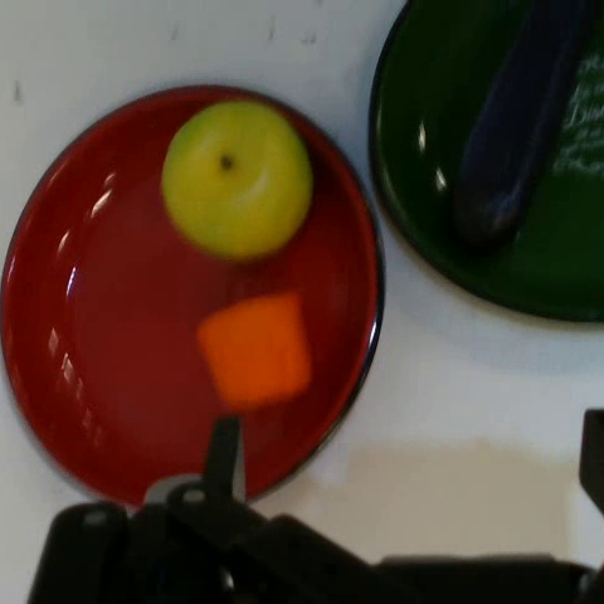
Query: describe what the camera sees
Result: A red plate holding a yellow-green apple and an orange block, next to a green plate with a dark purple eggplant, on a white surface with black gripper parts at the bottom and right edges.
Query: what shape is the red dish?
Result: round
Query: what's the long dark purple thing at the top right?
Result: an eggplant
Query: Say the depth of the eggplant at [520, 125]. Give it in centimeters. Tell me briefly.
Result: Looking through the camera, the eggplant at [520, 125] is about 38.4 centimetres away.
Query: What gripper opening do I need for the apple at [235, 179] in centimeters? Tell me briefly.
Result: Side to side, the width of the apple at [235, 179] is about 8.5 centimetres.
